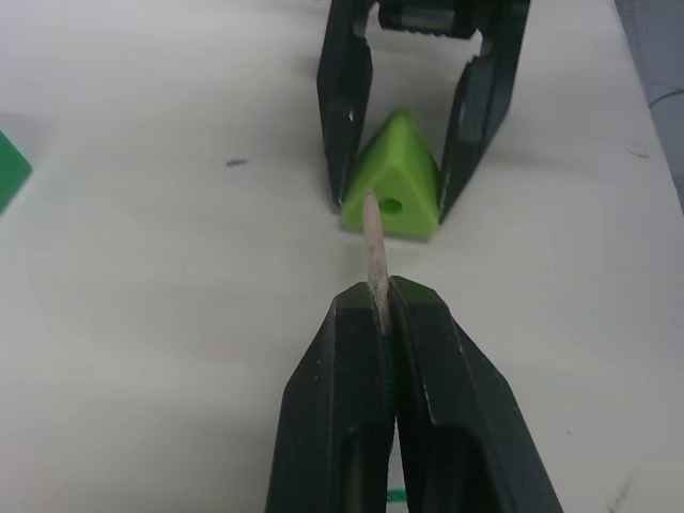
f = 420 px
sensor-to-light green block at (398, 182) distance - 5.1 inches.
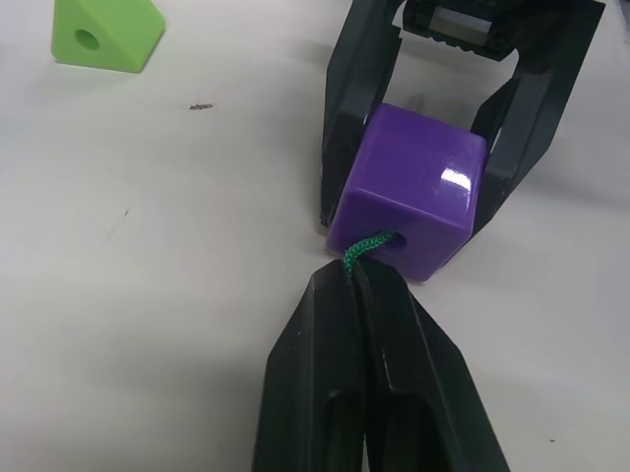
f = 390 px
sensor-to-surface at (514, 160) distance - 3.5 inches.
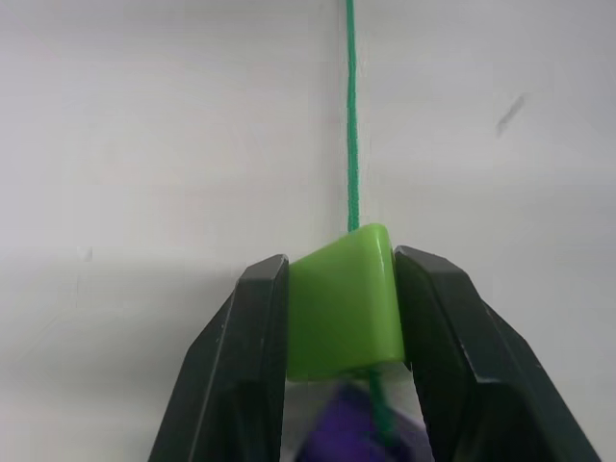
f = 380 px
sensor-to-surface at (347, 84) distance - 4.8 inches.
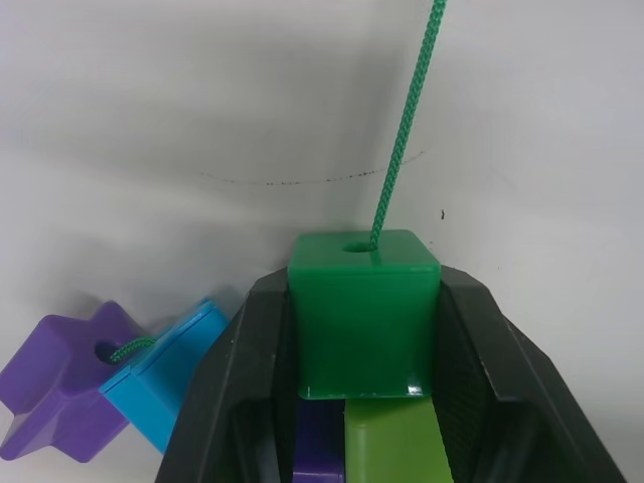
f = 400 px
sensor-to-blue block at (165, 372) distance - 3.5 inches.
